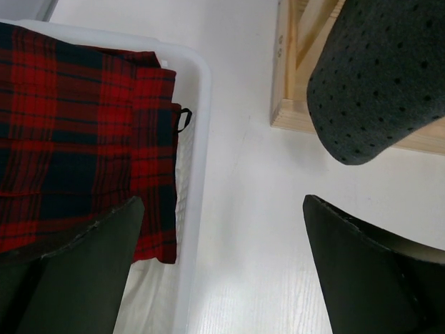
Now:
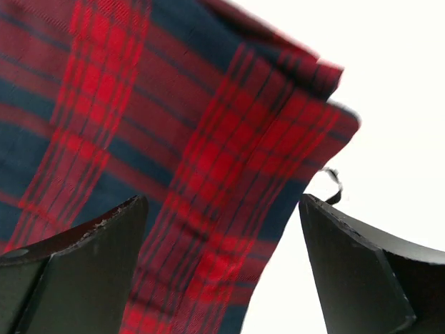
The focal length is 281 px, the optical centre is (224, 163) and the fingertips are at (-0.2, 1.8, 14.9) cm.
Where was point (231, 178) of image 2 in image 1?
[128, 119]
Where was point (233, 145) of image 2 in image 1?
[121, 102]
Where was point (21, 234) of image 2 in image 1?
[3, 215]
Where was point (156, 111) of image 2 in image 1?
[74, 106]
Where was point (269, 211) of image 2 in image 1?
[157, 129]
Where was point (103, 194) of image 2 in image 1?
[55, 164]
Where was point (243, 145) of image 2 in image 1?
[126, 100]
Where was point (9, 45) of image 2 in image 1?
out of view
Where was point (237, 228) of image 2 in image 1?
[143, 144]
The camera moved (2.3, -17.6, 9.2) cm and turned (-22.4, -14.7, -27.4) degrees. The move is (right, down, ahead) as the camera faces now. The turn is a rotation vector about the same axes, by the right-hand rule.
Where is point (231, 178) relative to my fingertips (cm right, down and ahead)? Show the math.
Match in image 1: (128, 119)
Lens distortion: small
With the camera's turn undone = (128, 119) rotated by (22.4, 14.7, 27.4) degrees = (255, -28)
Parallax in y = -28 - 178 = -206 px
Pixels from centre = -28 - 163 = -191 px
Depth = (focal length * move down - pixels from centre * move ahead) / parallax = (281 * (-17.6) - (-191) * 9.2) / (-206) = (-4945.6 - (-1757.2)) / (-206) = -3188.4 / (-206) = 15.5 cm
Right of the camera = (x - centre x) * depth / focal length = (231 - 224) * 15.5 / 281 = 0.4 cm
Down from the camera = (y - centre y) * depth / focal length = (178 - 163) * 15.5 / 281 = 0.8 cm
Offset = (right, down, depth) - fingertips = (0.4, 0.8, 15.5) - (-0.2, 1.8, 14.9) = (0.6, -1.0, 0.6) cm
Between the fingers? maybe
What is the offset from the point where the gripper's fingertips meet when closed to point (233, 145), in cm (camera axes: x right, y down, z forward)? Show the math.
Match in image 1: (121, 102)
Lens distortion: small
With the camera's turn undone = (121, 102) rotated by (22.4, 14.7, 27.4) degrees = (256, -54)
Parallax in y = -54 - 145 = -199 px
Pixels from centre = -54 - 163 = -217 px
Depth = (focal length * move down - pixels from centre * move ahead) / parallax = (281 * (-17.6) - (-217) * 9.2) / (-199) = (-4945.6 - (-1996.4)) / (-199) = -2949.2 / (-199) = 14.8 cm
Right of the camera = (x - centre x) * depth / focal length = (233 - 224) * 14.8 / 281 = 0.5 cm
Down from the camera = (y - centre y) * depth / focal length = (145 - 163) * 14.8 / 281 = -0.9 cm
Offset = (right, down, depth) - fingertips = (0.5, -0.9, 14.8) - (-0.2, 1.8, 14.9) = (0.7, -2.7, -0.1) cm
Between the fingers? no
